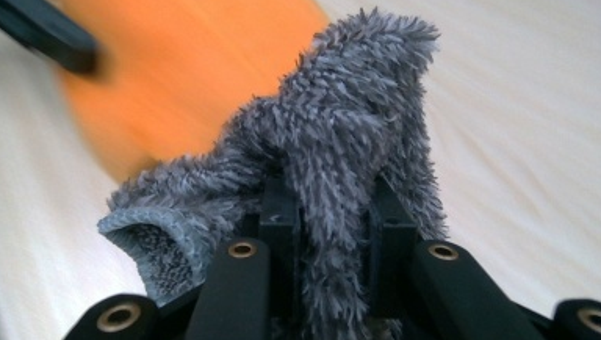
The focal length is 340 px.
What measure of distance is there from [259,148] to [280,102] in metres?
0.01

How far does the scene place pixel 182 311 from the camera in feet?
0.21

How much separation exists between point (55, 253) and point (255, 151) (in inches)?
5.57

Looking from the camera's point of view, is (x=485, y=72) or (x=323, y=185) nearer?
(x=323, y=185)

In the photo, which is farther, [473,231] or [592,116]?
[592,116]

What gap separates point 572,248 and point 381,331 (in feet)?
0.50

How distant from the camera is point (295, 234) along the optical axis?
0.07 m

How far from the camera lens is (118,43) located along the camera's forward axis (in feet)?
0.47

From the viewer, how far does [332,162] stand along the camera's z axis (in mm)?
81

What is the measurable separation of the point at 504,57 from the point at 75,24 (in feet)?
0.91

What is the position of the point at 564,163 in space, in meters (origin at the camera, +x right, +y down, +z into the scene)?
(0.156, -0.004, 0.205)

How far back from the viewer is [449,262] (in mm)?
65

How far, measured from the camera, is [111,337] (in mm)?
50

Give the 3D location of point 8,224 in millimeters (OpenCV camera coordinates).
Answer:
(-154, 29, 173)

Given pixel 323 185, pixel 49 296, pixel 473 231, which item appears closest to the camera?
pixel 323 185

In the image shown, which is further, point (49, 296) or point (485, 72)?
point (485, 72)

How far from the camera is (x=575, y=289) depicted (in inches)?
6.39

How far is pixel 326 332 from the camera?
2.92 inches

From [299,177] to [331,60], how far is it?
0.03 meters

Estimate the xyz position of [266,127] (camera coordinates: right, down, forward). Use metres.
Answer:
(-0.009, -0.011, 0.086)

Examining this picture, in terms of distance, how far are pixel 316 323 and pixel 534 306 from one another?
5.30 inches

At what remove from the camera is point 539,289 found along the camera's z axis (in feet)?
0.53

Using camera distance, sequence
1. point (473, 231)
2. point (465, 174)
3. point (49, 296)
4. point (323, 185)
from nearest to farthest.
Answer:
point (323, 185)
point (49, 296)
point (473, 231)
point (465, 174)
